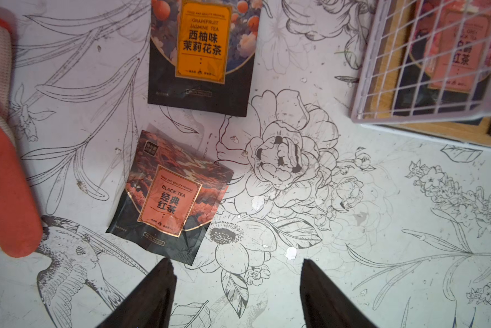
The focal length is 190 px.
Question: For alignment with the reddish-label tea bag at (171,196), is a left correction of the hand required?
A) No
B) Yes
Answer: B

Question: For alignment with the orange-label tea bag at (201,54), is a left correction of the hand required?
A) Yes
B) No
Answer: A

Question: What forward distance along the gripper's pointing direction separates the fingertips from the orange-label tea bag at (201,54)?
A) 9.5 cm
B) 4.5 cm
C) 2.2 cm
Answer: A

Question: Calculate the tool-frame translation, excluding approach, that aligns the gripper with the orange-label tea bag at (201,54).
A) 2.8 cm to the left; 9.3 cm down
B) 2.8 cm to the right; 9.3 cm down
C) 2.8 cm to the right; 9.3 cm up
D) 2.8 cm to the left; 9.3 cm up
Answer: D

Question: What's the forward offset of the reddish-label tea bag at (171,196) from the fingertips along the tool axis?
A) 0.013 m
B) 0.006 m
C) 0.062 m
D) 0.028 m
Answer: C

